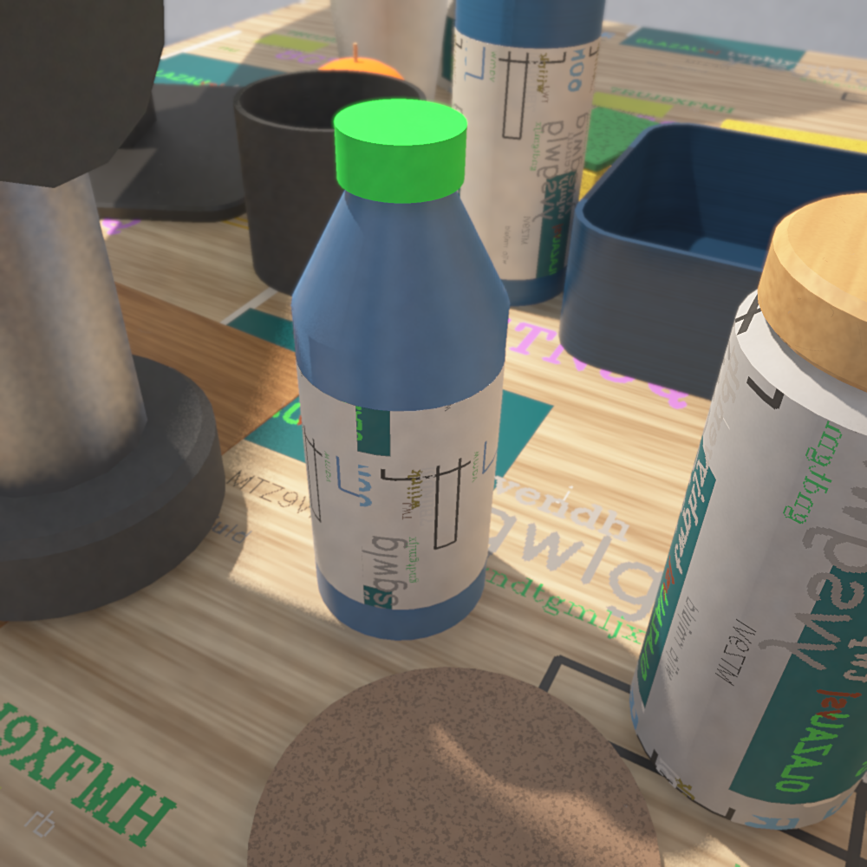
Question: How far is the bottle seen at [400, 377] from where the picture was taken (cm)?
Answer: 20.3

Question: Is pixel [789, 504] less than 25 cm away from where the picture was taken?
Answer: yes

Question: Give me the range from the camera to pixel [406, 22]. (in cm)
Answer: 57.0

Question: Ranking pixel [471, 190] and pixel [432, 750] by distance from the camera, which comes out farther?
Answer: pixel [471, 190]

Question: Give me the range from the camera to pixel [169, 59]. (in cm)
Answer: 73.6

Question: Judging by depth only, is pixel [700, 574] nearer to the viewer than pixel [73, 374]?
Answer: yes

